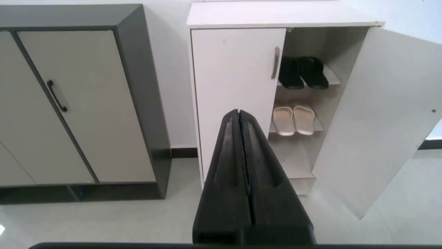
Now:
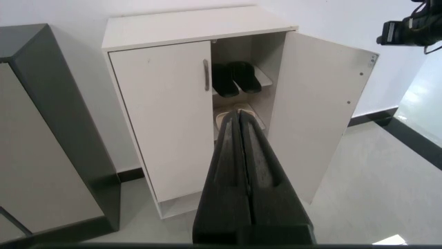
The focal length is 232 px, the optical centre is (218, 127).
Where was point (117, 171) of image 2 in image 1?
[171, 146]
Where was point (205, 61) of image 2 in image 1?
[277, 48]
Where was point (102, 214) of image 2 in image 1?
[154, 180]
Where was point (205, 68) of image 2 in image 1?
[275, 56]
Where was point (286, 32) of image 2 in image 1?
[368, 28]
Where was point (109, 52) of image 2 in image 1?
[191, 30]
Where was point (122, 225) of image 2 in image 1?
[168, 195]
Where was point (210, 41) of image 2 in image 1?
[286, 29]
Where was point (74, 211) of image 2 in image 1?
[134, 171]
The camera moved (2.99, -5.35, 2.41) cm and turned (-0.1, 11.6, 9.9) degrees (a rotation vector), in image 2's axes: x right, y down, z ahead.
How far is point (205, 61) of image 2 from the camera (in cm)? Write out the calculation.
Match in image 1: (277, 48)
Lens distortion: small
Without the rotation = (277, 48) rotated by (0.1, -11.6, -9.9) degrees = (215, 45)
Disparity in y = 45 - 61 = -16 px
Pixels from centre = 45 - 127 = -82 px
Depth = (focal length * move down - pixels from centre * move ahead) / disparity = (232 * (-5.35) - (-82) * 2.41) / (-16) = (-1241.2 - (-197.62)) / (-16) = -1043.58 / (-16) = 65.2 cm
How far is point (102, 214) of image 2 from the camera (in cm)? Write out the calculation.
Match in image 1: (154, 180)
Lens distortion: small
Without the rotation = (154, 180) rotated by (0.1, -11.6, -9.9) degrees = (111, 199)
Disparity in y = 199 - 214 = -15 px
Pixels from centre = 199 - 127 = 72 px
Depth = (focal length * move down - pixels from centre * move ahead) / disparity = (232 * (-5.35) - 72 * 2.41) / (-15) = (-1241.2 - 173.52) / (-15) = -1414.72 / (-15) = 94.3 cm
